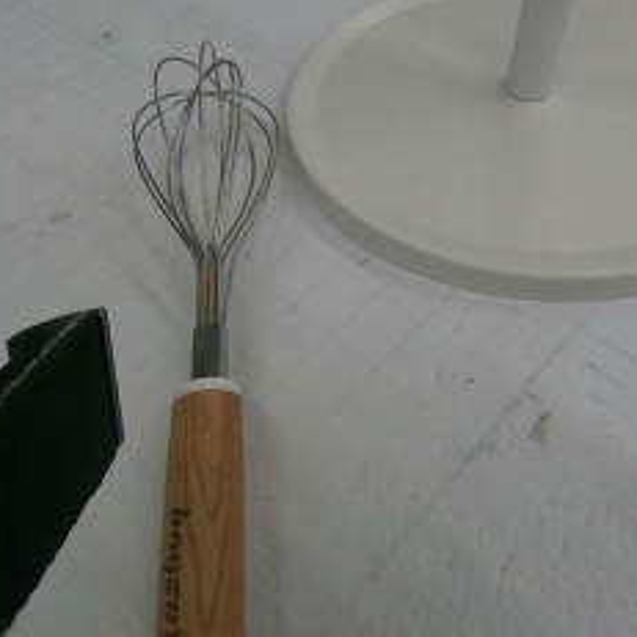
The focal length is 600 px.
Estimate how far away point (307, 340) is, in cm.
19.9
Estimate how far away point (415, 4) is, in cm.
30.4
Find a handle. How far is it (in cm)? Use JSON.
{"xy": [202, 541], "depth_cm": 14.2}
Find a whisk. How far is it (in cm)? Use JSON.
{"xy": [202, 125], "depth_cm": 27.5}
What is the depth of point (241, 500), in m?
0.154
